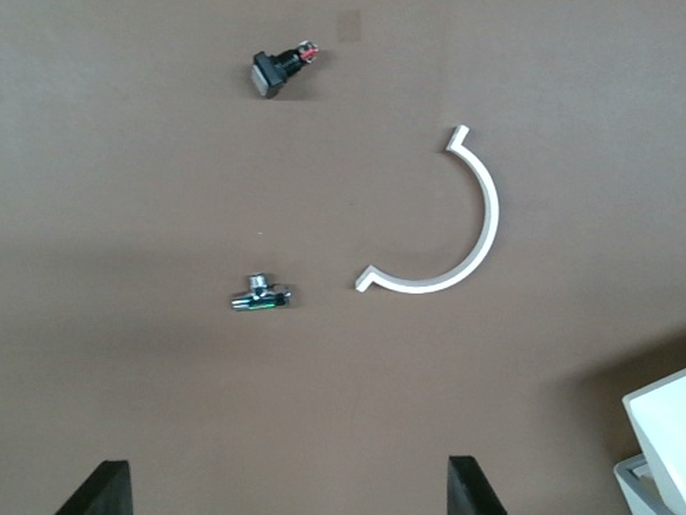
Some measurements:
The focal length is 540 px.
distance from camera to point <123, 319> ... 579 mm
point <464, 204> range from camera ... 560 mm
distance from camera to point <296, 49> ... 508 mm
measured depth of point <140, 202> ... 557 mm
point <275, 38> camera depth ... 530 mm
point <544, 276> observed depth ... 574 mm
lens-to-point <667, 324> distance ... 584 mm
